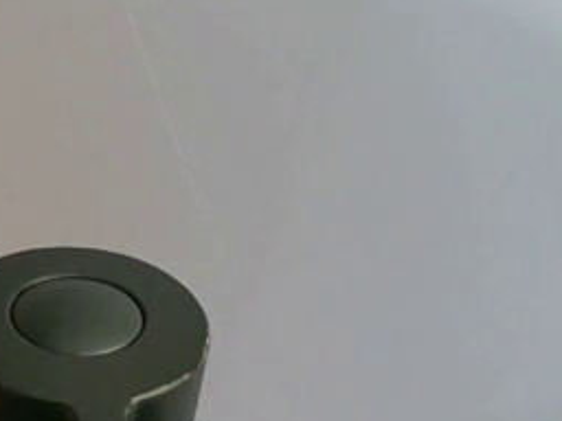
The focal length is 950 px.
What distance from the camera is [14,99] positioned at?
2.351 ft

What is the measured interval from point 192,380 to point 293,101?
2.186 feet

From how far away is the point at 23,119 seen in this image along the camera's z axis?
2.374ft

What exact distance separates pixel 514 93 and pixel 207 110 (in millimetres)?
240

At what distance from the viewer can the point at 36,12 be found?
0.696 metres

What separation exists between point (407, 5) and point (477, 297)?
0.864ft

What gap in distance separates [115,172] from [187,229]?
0.256ft

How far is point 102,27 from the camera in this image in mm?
710

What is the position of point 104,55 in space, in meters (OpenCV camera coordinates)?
(-0.135, -0.116, 0.718)

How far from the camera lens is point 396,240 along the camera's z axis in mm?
822

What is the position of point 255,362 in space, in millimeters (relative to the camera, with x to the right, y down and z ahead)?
(-24, 137, 844)

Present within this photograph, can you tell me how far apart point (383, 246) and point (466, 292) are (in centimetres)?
9.0

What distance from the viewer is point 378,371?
2.854 ft

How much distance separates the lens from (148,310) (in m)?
0.107

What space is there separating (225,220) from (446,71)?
20.5 cm

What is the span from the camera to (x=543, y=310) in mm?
874

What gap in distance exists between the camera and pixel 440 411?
89.9cm

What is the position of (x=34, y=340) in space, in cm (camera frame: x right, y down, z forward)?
(-2.7, 1.4, 10.0)
